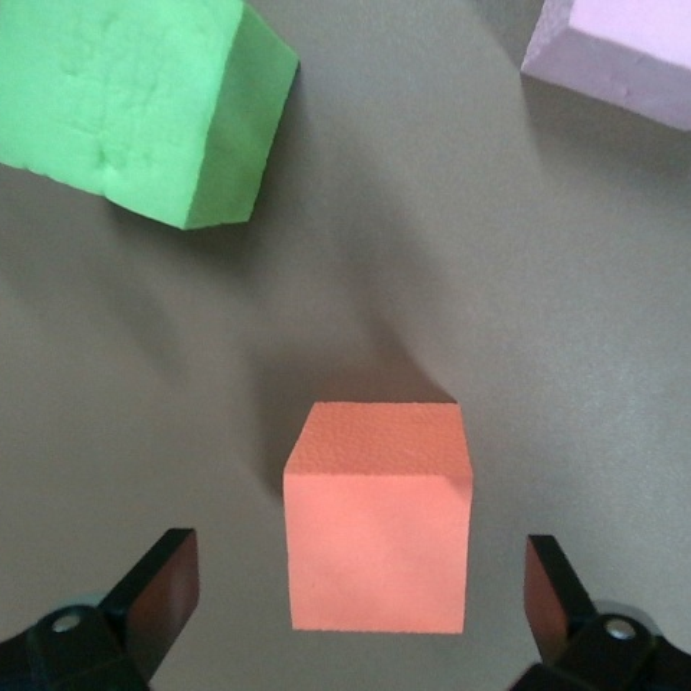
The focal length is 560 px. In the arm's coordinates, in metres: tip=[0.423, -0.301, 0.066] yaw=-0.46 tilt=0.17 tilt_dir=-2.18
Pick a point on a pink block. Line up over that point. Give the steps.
Pink block: pixel (379, 474)
Going straight down, the gripper lands at: (366, 537)
Offset right in the image: about 0.005 m
Offset up in the image: about 0.021 m
Image right, in the arm's axes = (cos(yaw), sin(yaw)) = (cos(-0.46), sin(-0.46)) = (0.896, -0.444)
Image up, in the arm's axes = (-sin(yaw), cos(yaw)) = (0.444, 0.896)
Move = offset right * image right + offset up * image up = 0.005 * (0.896, -0.444) + 0.021 * (0.444, 0.896) = (0.014, 0.017) m
Goal = tip + move = (0.423, -0.301) + (0.014, 0.017) = (0.437, -0.284) m
Distance to move = sqrt(0.014^2 + 0.017^2) = 0.022 m
Lined up before the move (within 0.02 m)? 0.022 >= 0.02, so no
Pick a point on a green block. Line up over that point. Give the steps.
Green block: pixel (144, 104)
Going straight down, the gripper lands at: (366, 537)
Offset right in the image: about -0.052 m
Offset up in the image: about 0.128 m
Image right, in the arm's axes = (cos(yaw), sin(yaw)) = (cos(-0.46), sin(-0.46)) = (0.896, -0.444)
Image up, in the arm's axes = (-sin(yaw), cos(yaw)) = (0.444, 0.896)
Move = offset right * image right + offset up * image up = -0.052 * (0.896, -0.444) + 0.128 * (0.444, 0.896) = (0.010, 0.138) m
Goal = tip + move = (0.423, -0.301) + (0.010, 0.138) = (0.433, -0.163) m
Distance to move = sqrt(0.010^2 + 0.138^2) = 0.138 m
Lined up before the move (within 0.02 m)? 0.138 >= 0.02, so no
